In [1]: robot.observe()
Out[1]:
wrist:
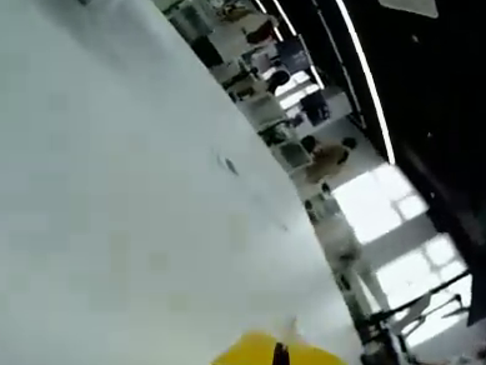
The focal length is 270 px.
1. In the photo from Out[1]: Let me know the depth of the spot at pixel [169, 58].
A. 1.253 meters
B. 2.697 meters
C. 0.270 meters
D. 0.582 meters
D
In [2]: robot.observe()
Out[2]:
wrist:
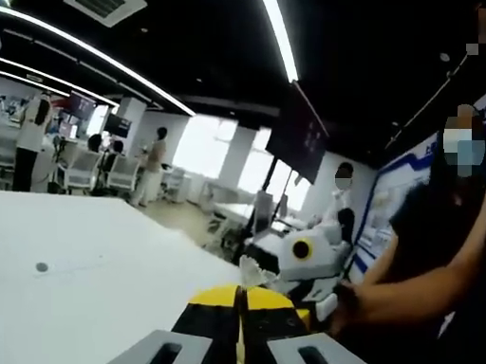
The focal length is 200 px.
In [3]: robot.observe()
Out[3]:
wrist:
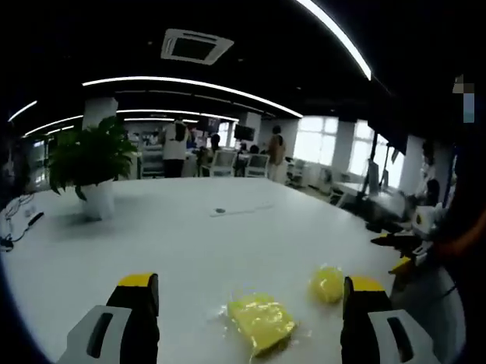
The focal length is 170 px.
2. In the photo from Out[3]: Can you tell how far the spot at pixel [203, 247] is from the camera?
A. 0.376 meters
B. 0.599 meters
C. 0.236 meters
A
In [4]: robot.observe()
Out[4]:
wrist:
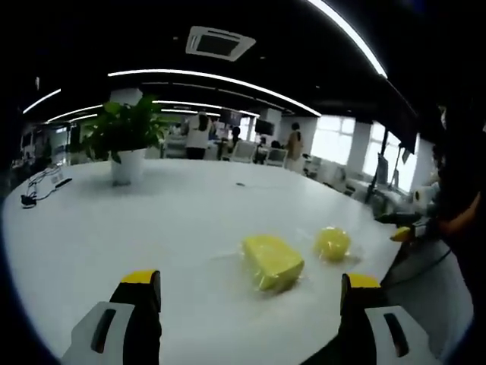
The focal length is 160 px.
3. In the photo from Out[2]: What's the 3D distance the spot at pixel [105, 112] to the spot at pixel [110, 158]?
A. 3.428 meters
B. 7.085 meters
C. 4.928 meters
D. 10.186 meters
A
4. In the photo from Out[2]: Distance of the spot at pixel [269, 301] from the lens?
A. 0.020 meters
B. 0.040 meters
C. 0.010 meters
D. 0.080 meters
D
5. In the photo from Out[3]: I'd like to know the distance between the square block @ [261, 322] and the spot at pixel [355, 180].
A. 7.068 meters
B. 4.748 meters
B
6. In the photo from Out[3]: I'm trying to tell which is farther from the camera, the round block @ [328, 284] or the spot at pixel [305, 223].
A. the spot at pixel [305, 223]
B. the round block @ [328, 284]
A
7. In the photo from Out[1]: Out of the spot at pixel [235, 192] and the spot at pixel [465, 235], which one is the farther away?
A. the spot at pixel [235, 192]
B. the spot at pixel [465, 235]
B
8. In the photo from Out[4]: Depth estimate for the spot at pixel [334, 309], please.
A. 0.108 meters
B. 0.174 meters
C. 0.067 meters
B
